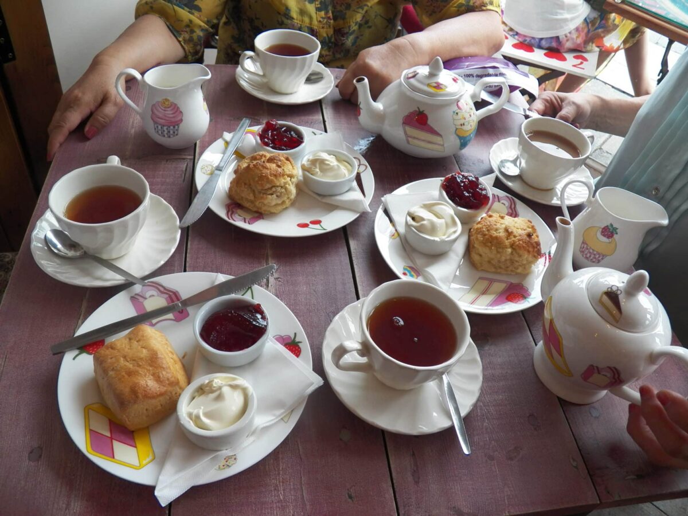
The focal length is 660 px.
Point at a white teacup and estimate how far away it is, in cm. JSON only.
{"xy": [386, 362], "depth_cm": 52.0}
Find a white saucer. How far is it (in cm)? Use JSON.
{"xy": [395, 401], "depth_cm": 54.8}
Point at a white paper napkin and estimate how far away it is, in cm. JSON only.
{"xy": [271, 407], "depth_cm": 52.3}
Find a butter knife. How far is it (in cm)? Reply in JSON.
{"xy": [168, 309], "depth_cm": 58.2}
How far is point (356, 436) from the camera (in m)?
0.533
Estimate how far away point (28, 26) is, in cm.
101.1
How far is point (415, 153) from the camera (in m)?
0.806
